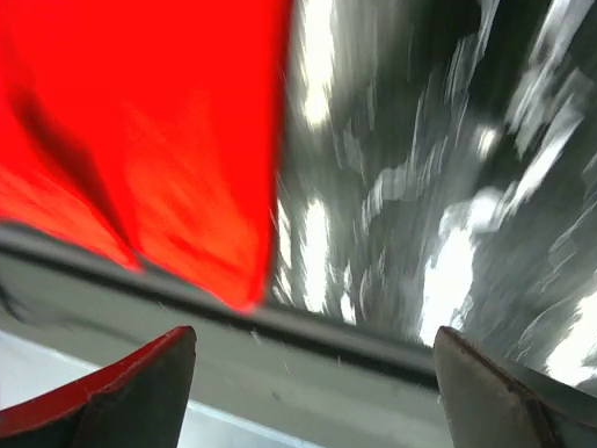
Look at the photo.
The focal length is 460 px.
Q1. Along the gripper's pointing direction, would the red cloth at (111,122) lie beyond a 3 centimetres advance? Answer in JSON.
A1. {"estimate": true}

Q2. left or right of the jaws: the red cloth at (111,122)
Answer in JSON.
A2. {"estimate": "left"}

